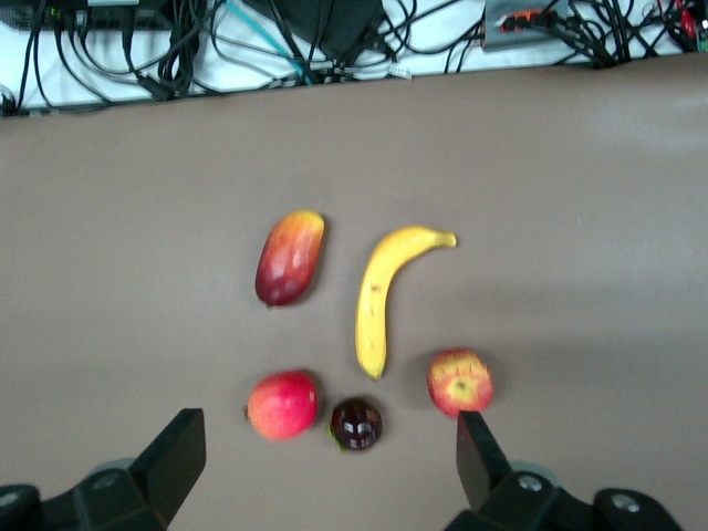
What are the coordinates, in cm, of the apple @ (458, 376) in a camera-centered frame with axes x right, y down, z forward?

(10.6, 11.1, 44.8)

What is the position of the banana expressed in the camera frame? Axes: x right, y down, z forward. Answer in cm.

(5.4, -3.0, 49.2)

